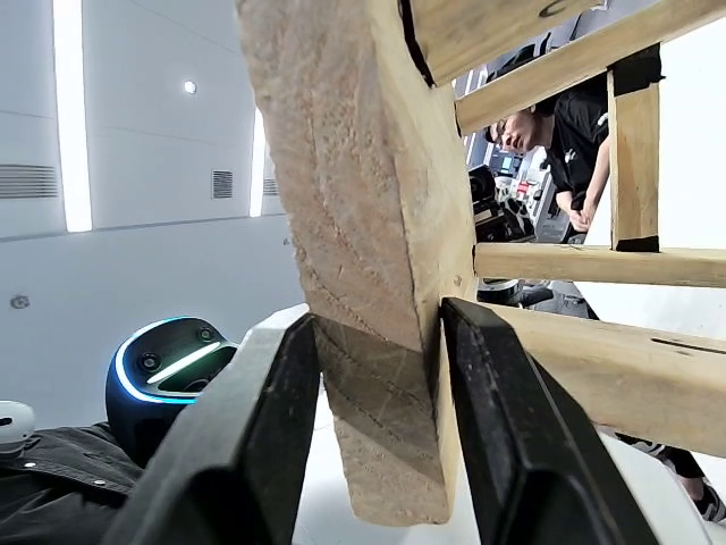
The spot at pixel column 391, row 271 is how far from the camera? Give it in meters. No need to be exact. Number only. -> 0.08
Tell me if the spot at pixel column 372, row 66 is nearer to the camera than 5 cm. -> No.
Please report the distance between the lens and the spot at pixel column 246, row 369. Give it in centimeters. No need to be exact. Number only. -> 7
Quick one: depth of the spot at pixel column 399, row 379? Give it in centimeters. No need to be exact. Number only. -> 9
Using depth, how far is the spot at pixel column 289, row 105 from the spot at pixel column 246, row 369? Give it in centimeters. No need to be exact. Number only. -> 6
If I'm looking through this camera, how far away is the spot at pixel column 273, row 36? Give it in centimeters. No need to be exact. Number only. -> 7
